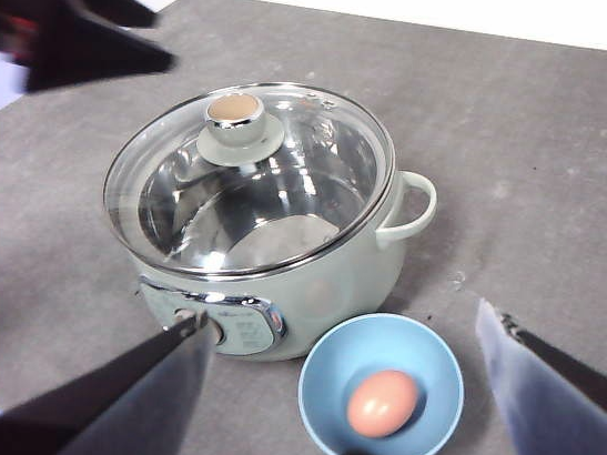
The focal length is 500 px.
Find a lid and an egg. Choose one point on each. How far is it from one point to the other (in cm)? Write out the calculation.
Lid: pixel (320, 174), depth ≈ 50.0 cm
Egg: pixel (382, 403), depth ≈ 37.5 cm
Offset in the image plane ≈ 19.2 cm
Depth offset = 50.0 - 37.5 = 12.5 cm
Total distance = √(offset in the image plane² + depth offset²) = √(19.2² + 12.5²) = 22.9 cm
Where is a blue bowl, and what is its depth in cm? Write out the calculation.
Pixel: (320, 388)
Edge pixels: (301, 373), (462, 406)
Apparent span = √((462 - 301)² + (406 - 373)²) = 164 px
True span ≈ 12.0 cm
Distance = focal length · true span / apparent span = 500 · 12.0 / 164 = 36.6 cm
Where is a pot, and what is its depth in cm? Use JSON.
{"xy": [352, 274], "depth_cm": 38.3}
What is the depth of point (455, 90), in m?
0.69
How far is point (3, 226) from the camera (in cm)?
60.9
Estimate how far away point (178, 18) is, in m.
0.96
